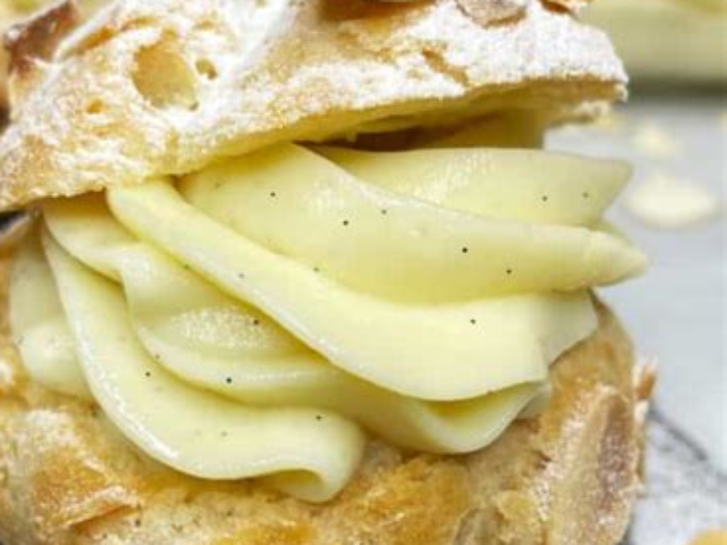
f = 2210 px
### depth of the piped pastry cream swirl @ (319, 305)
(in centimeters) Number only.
18.1

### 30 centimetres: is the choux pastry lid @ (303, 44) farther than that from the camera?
nope

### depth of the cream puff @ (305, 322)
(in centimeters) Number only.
18.0

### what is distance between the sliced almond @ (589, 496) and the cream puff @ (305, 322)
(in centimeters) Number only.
3.0

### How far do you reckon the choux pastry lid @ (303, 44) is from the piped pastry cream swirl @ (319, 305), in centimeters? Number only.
2.2

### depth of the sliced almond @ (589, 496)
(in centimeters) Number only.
19.0

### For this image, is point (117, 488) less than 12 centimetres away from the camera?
nope

